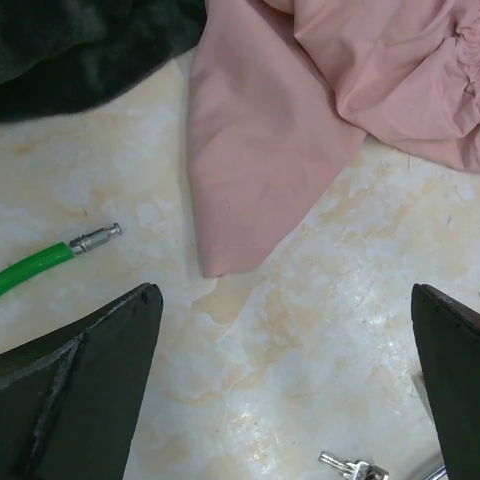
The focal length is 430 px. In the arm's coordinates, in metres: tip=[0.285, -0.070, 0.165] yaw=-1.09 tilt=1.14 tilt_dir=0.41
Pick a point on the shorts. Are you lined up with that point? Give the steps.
Shorts: pixel (414, 90)
Spot straight below the gripper: (249, 327)
Gap right in the image: about 0.114 m
Gap up in the image: about 0.172 m
Image right, in the arm's axes = (cos(yaw), sin(yaw)) = (cos(-1.09), sin(-1.09)) = (0.462, -0.887)
Image up, in the arm's axes = (-sin(yaw), cos(yaw)) = (0.887, 0.462)
Move = gap right * image right + gap up * image up = 0.114 * (0.462, -0.887) + 0.172 * (0.887, 0.462) = (0.205, -0.022) m
Target = tip + move = (0.285, -0.070) + (0.205, -0.022) = (0.490, -0.092) m
Length of the move = sqrt(0.205^2 + (-0.022)^2) = 0.206 m
Lined up (within 0.02 m)? 0.206 >= 0.02, so no
